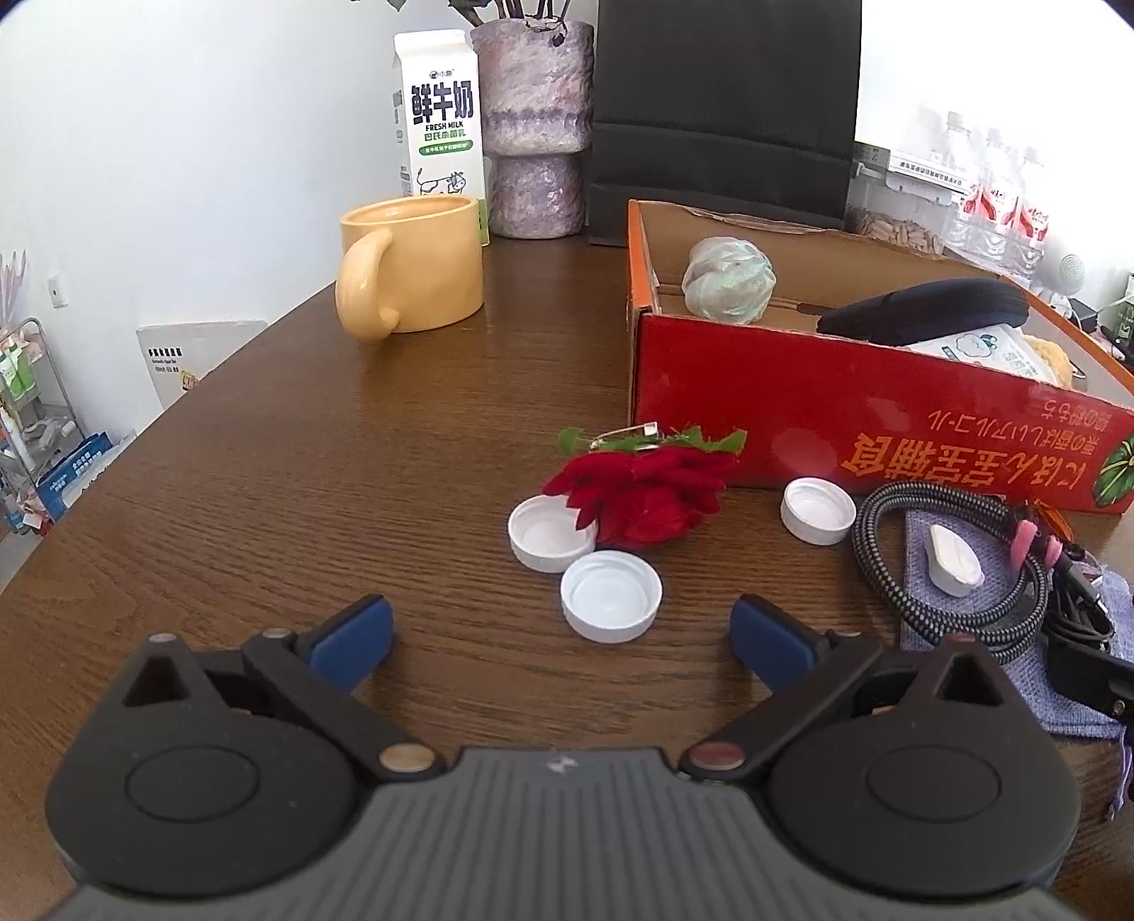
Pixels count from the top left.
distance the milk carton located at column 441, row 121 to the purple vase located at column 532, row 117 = 86 millimeters
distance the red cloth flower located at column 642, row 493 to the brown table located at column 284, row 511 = 143 millimeters
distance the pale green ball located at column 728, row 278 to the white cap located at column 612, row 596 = 243 millimeters
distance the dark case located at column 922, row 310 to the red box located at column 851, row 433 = 110 millimeters
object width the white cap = 30 millimeters
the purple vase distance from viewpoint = 421 millimeters
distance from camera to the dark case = 219 millimeters
